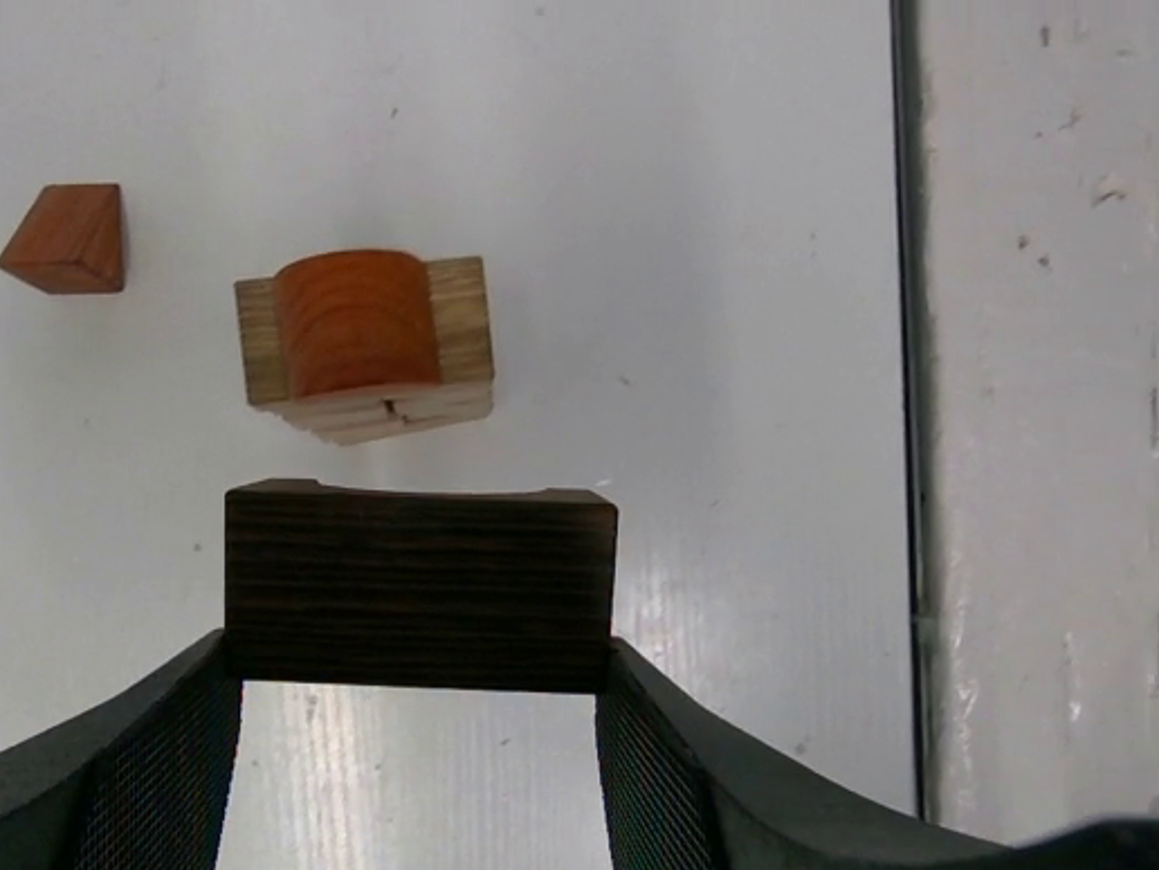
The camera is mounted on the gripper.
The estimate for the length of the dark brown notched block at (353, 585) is 5.9 cm.
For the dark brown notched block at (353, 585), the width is 3.0 cm.
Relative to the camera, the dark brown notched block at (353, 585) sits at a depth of 13.5 cm.
